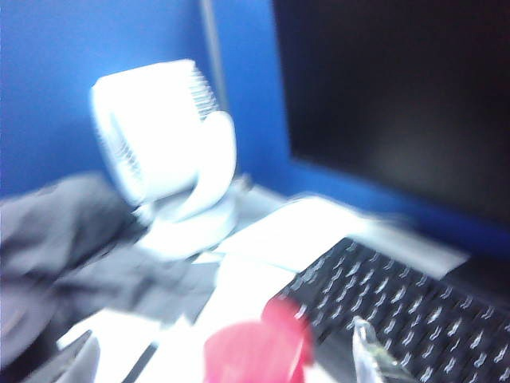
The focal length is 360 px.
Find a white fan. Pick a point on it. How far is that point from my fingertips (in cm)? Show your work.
Where the fingertips would meet: at (225, 331), depth ≈ 9.6 cm
White fan: at (167, 141), depth ≈ 50.7 cm
Forward = object depth − fingertip depth = 50.7 − 9.6 = 41.1 cm
Right of the fingertips ≈ -12.0 cm
Down from the fingertips ≈ -10.5 cm
Straight-line distance = √(forward² + right² + down²) = √(41.1² + (-12.0)² + (-10.5)²) = 44.1 cm
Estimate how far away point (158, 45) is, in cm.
67.0
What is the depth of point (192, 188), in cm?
59.7
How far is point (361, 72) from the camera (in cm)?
32.1
